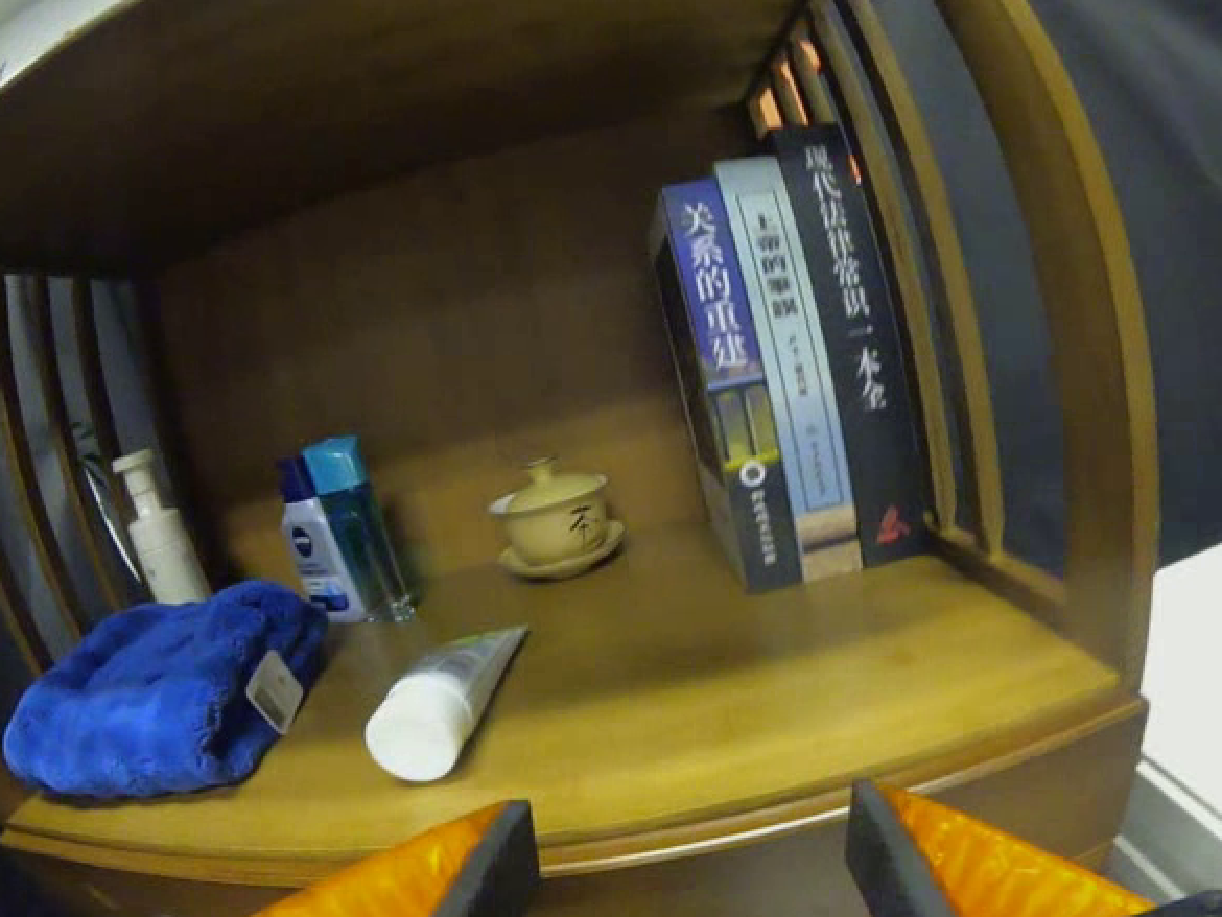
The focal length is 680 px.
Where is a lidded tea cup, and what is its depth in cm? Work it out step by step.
Pixel: (556, 516)
Endpoints: (501, 528), (610, 510)
Size in pixels = √((610 − 501)² + (528 − 510)²) = 110 px
Actual size ≈ 7.9 cm
Depth = focal length × actual size / size in pixels = 680 × 7.9 / 110 = 48.8 cm
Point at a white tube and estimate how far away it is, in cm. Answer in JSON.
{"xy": [439, 707], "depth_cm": 25.2}
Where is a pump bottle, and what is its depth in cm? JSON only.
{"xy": [161, 531], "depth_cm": 42.0}
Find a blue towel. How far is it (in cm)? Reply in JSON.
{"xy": [161, 698], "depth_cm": 25.1}
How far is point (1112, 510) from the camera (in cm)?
19.5
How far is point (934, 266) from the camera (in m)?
0.27
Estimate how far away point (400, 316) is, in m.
0.51
